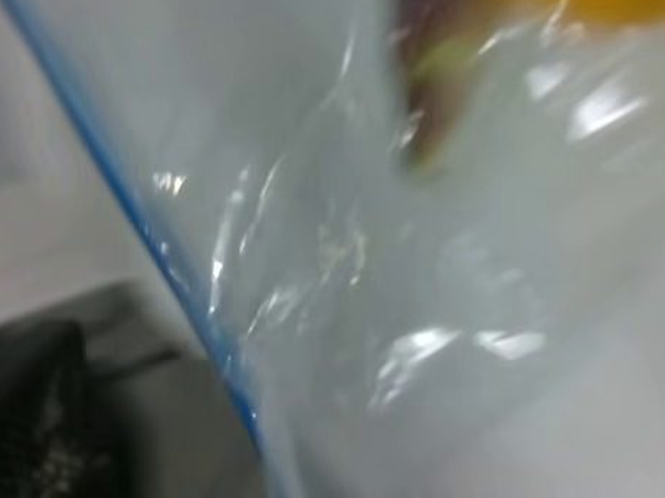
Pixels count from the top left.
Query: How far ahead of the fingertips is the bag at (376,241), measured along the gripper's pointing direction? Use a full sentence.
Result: The along-axis distance from the fingertips to the bag at (376,241) works out to 21.6 cm.
